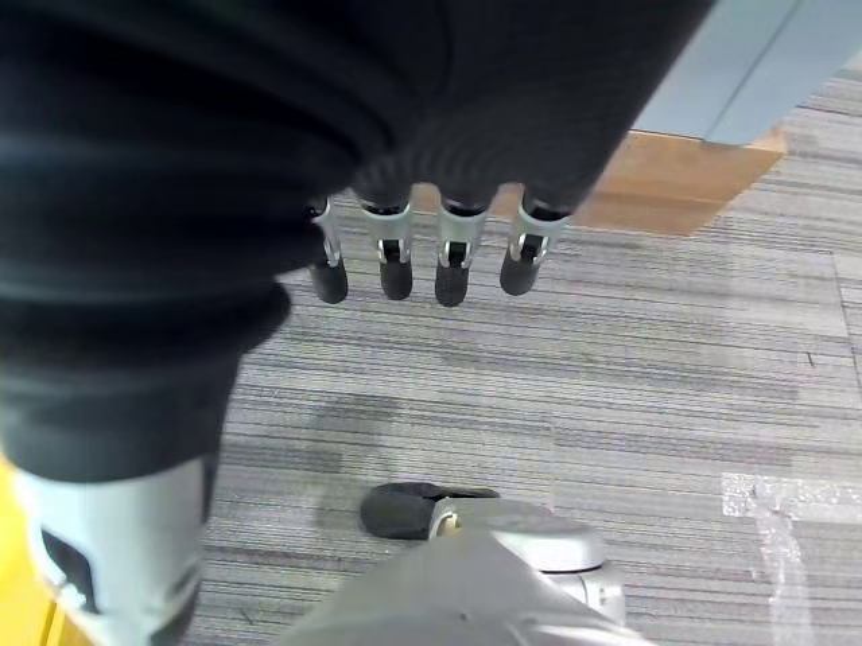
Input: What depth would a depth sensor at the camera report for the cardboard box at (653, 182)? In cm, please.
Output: About 58.3 cm
